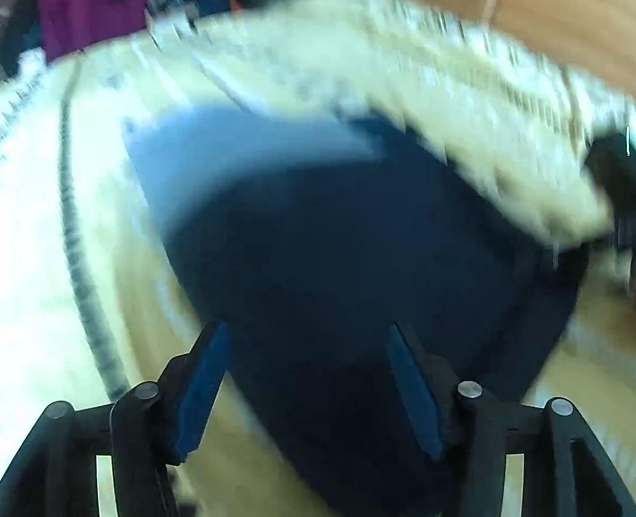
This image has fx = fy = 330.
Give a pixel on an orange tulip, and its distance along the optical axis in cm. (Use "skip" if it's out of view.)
skip
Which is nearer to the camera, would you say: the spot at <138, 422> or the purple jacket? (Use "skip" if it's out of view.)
The spot at <138, 422>
